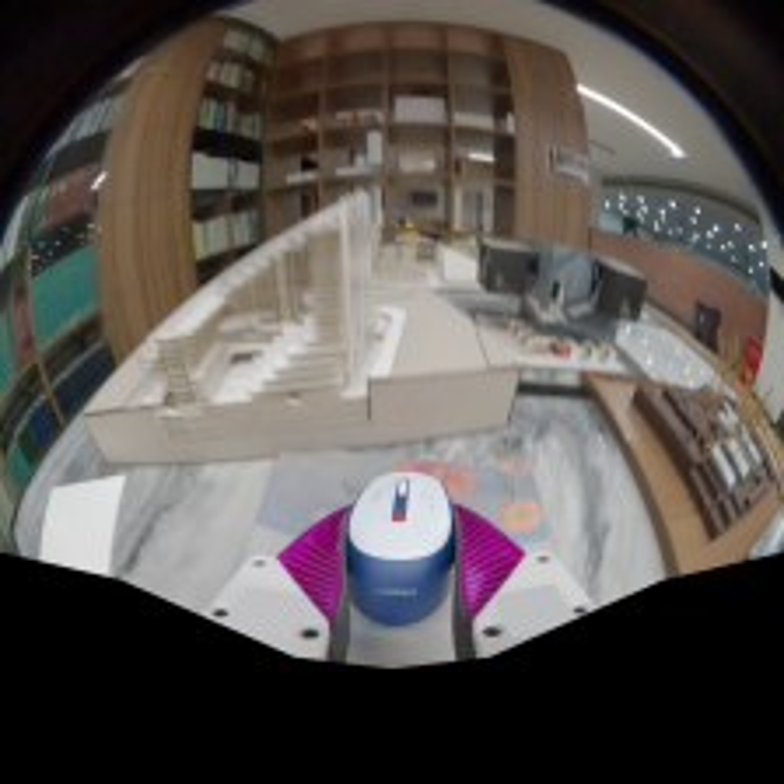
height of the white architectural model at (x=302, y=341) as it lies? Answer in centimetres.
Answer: 22.6 centimeters
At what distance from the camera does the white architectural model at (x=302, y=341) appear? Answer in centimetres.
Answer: 26.8 centimeters
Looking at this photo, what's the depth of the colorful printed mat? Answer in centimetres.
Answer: 27.5 centimeters
